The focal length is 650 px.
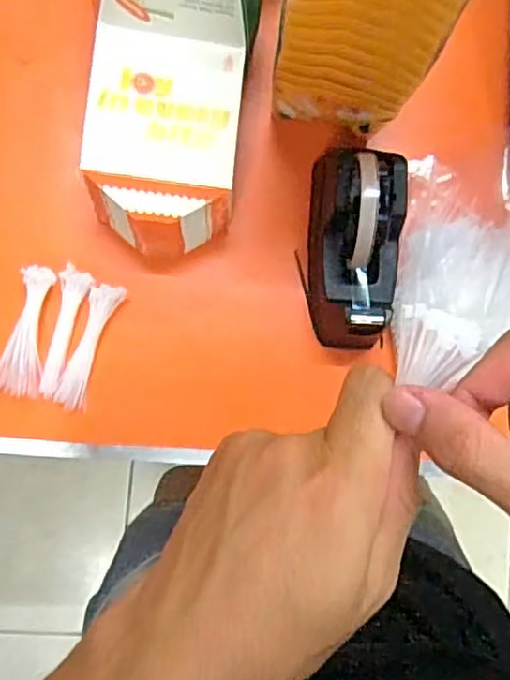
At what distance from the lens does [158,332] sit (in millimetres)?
551

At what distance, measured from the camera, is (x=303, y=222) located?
548 millimetres

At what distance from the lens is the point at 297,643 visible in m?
0.20

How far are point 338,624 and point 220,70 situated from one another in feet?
1.32

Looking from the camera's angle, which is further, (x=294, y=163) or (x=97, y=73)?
(x=294, y=163)

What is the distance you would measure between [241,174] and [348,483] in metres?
0.39

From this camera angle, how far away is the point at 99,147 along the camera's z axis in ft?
1.54

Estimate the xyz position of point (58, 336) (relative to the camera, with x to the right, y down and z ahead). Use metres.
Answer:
(-0.154, -0.002, 0.516)

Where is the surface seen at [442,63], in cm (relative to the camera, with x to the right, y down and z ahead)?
(16.2, -23.8, 55.4)

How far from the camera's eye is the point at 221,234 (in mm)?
538

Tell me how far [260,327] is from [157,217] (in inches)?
5.08

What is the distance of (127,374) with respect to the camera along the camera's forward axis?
1.847 ft

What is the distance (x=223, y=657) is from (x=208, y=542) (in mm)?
36

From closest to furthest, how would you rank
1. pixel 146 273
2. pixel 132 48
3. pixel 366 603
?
pixel 366 603 → pixel 132 48 → pixel 146 273

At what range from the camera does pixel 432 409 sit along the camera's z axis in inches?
7.89

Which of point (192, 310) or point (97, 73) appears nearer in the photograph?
point (97, 73)

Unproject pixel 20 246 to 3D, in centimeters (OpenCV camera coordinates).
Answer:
(-20.1, -8.0, 56.7)

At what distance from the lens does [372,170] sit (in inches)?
18.07

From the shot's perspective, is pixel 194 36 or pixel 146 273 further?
pixel 146 273

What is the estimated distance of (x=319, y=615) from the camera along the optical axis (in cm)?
20.3

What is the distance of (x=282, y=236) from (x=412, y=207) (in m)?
0.12

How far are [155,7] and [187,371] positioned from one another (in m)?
0.28

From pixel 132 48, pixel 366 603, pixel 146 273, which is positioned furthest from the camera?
pixel 146 273
